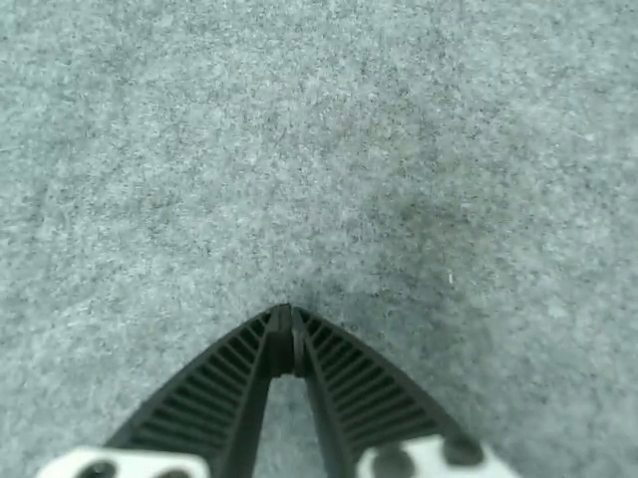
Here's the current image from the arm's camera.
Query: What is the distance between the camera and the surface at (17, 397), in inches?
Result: 5.6 in
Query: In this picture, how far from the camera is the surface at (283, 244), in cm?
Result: 16.4 cm
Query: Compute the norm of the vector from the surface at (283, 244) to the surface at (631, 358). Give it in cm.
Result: 13.1 cm
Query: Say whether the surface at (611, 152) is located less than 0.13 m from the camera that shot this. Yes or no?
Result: no
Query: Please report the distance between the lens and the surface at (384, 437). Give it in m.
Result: 0.080 m
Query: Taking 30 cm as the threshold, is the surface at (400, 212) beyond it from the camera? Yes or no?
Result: no
